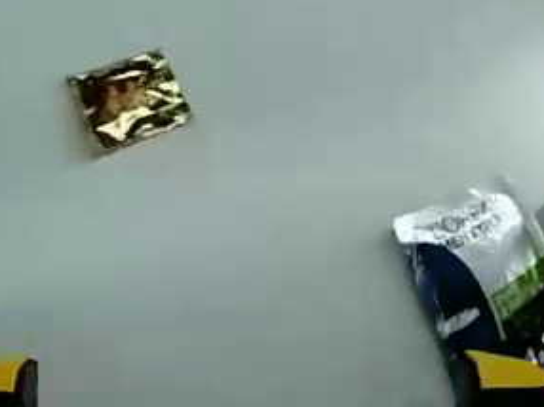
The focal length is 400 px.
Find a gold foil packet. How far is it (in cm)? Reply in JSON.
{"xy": [132, 101], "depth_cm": 22.6}
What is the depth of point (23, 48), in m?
0.24
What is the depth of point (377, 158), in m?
0.23
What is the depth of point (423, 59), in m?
0.28
